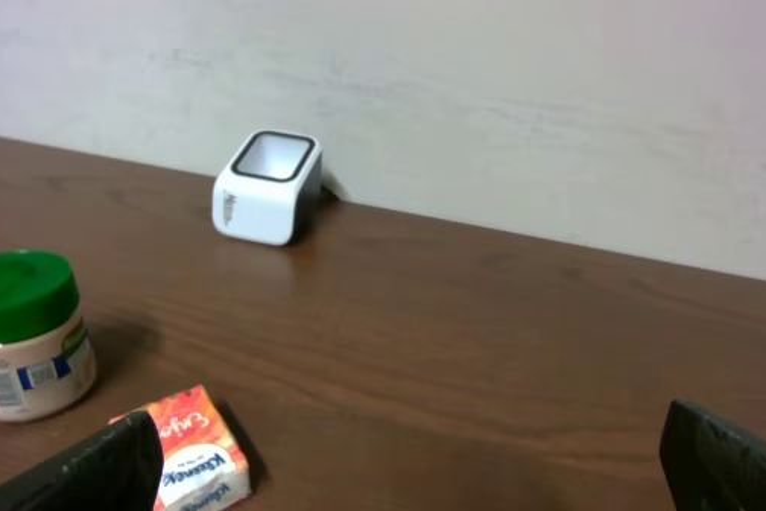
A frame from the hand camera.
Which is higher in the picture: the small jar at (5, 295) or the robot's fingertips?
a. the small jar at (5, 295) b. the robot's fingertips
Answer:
a
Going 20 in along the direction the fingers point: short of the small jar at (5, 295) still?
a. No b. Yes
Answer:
a
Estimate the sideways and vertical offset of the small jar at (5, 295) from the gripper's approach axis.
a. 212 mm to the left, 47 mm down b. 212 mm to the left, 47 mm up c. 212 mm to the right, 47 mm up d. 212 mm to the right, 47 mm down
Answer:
a
